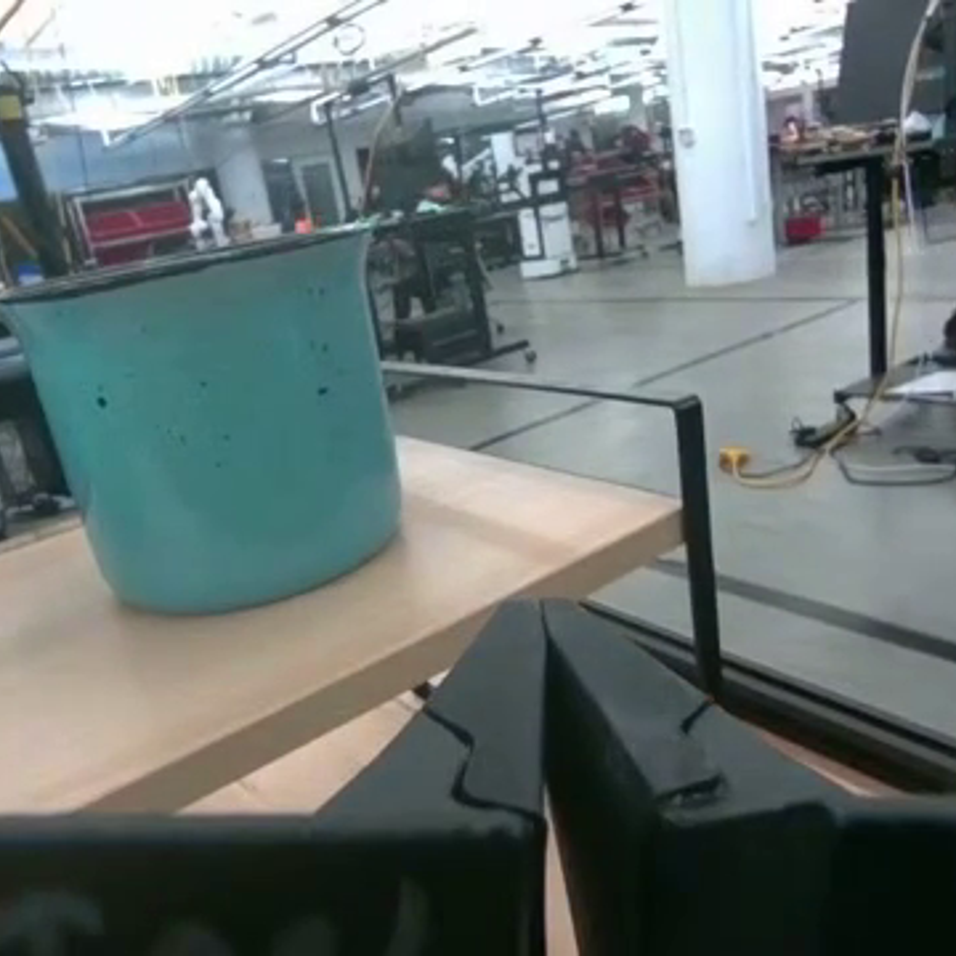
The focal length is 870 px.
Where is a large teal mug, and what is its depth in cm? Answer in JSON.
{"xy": [205, 349], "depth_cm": 21.7}
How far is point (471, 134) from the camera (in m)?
4.744
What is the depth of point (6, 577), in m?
0.305
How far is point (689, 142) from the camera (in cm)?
479.3
